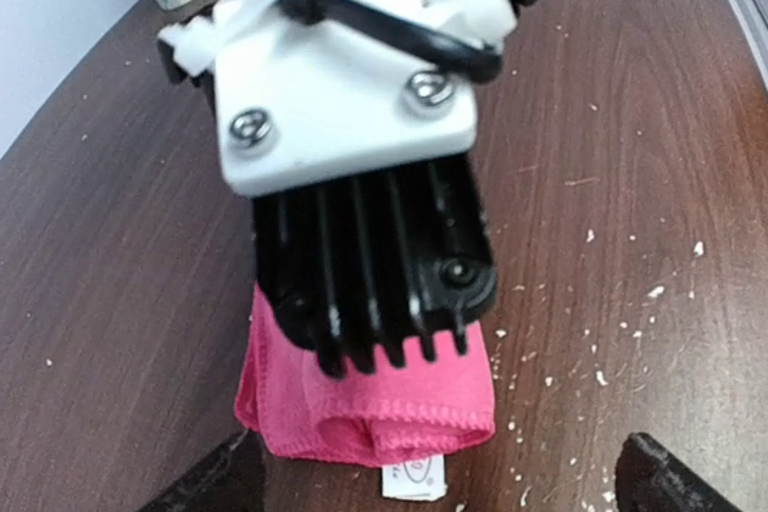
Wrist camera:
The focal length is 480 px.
| side shift to align with the small white label | left by 0.009 m |
| the pink towel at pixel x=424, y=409 camera depth | 0.129 m |
| the small white label vertical misalignment, end effector frame | down by 0.073 m |
| the small white label depth along approach from the fingertips | 0.046 m |
| lateral gap from the jaws to the pink towel | left by 0.004 m |
